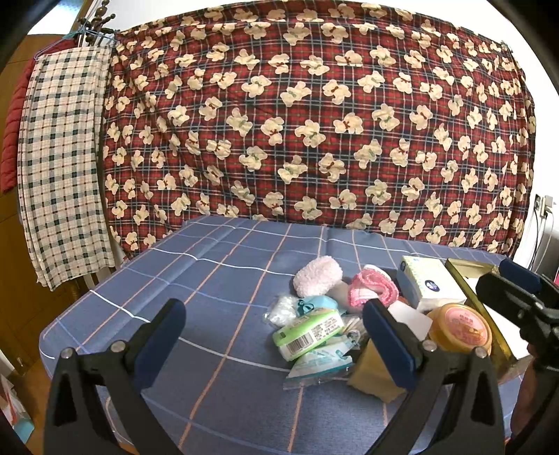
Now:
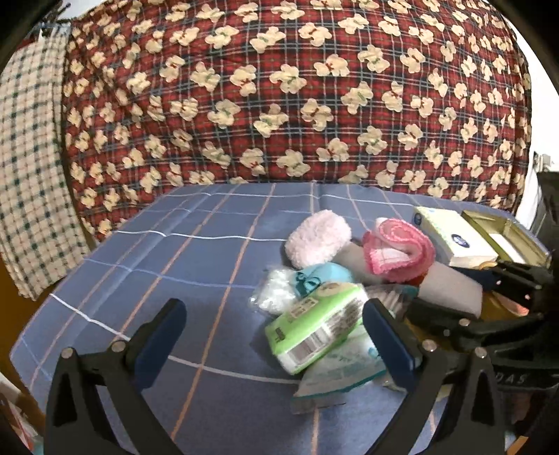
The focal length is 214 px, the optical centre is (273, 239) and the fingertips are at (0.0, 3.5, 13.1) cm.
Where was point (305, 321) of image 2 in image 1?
[299, 328]
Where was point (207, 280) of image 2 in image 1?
[232, 299]
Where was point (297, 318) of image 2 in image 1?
[294, 326]
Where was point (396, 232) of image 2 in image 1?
[370, 277]
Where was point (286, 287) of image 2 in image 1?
[290, 309]
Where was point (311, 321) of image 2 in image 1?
[302, 328]
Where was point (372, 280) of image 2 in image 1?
[351, 309]
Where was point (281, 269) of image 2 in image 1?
[288, 296]
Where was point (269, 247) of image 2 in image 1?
[281, 280]
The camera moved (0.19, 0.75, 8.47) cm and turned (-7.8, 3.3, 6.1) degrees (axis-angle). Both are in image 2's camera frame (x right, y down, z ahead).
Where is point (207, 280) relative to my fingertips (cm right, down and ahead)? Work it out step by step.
Same point in image 1: (232, 299)
Lens distortion: too large to triangulate
Estimated depth ≈ 22.4 cm
Right of the camera ≈ -7.2 cm
Down from the camera ≈ 4.5 cm
Offset = (right, down, depth) - fingertips = (-7.2, 4.5, 22.4) - (0.0, 3.5, 13.1) = (-7.2, 1.0, 9.3) cm
Between the fingers? no
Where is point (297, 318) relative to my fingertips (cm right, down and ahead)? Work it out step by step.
Same point in image 1: (294, 326)
Lens distortion: too large to triangulate
Estimated depth ≈ 13.1 cm
Right of the camera ≈ 1.5 cm
Down from the camera ≈ 5.1 cm
Offset = (right, down, depth) - fingertips = (1.5, 5.1, 13.1) - (0.0, 3.5, 13.1) = (1.5, 1.6, 0.0) cm
Between the fingers? maybe
